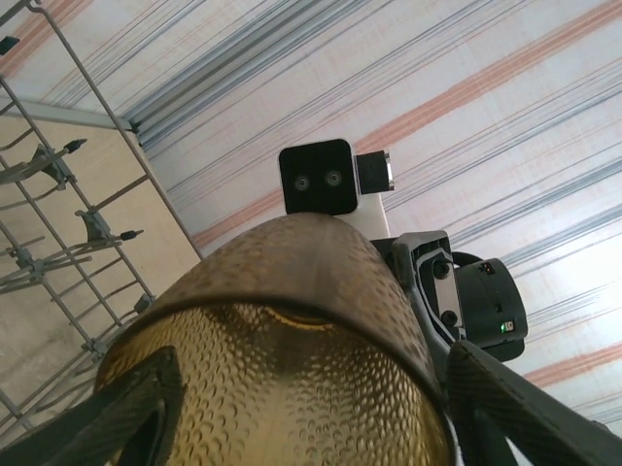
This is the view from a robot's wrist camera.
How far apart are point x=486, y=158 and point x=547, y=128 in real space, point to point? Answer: Measured in 3D, the distance from point x=486, y=158 to point x=547, y=128 is 10.4 centimetres.
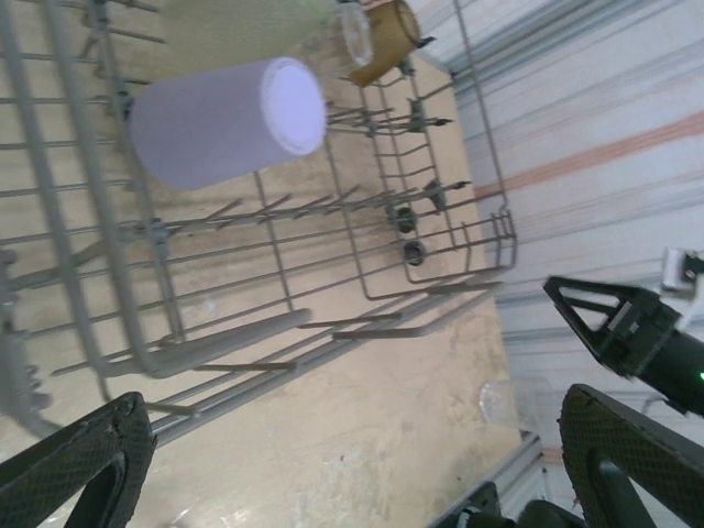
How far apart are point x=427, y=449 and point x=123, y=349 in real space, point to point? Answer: Measured in 3D, the distance from point x=427, y=449 to point x=123, y=349 is 40.8 centimetres.
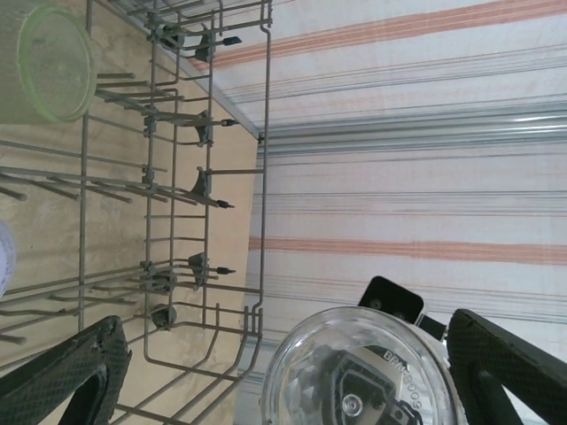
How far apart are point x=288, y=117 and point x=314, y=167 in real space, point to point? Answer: Measured in 3D, the distance from point x=288, y=117 to point x=314, y=167 is 13.0 centimetres.
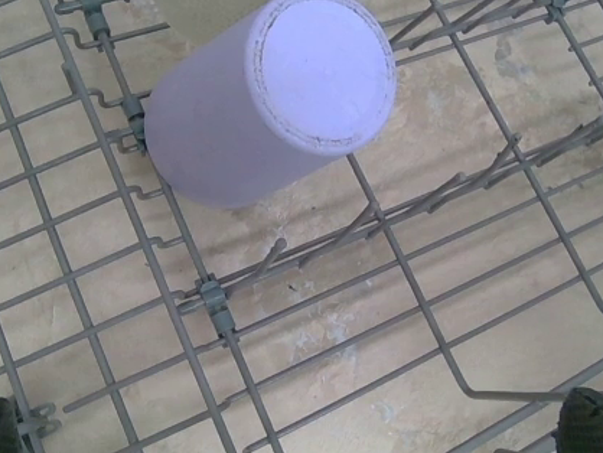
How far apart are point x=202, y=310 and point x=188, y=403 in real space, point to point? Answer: Measured in 3D, the distance from point x=202, y=310 to point x=188, y=403 is 5.1 centimetres.
